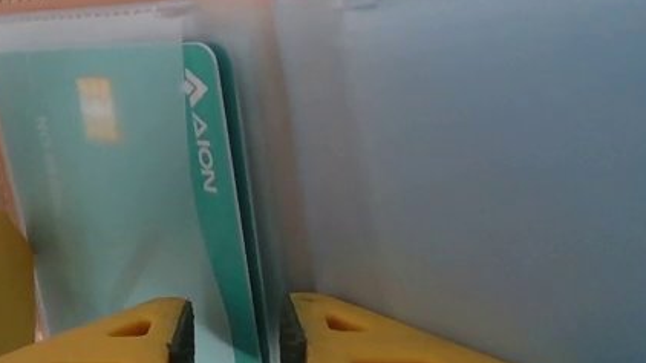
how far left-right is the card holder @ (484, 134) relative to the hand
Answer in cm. 2.9 to the right
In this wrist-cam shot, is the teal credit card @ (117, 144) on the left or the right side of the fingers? left
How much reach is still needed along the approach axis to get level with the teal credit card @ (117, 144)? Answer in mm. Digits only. 22
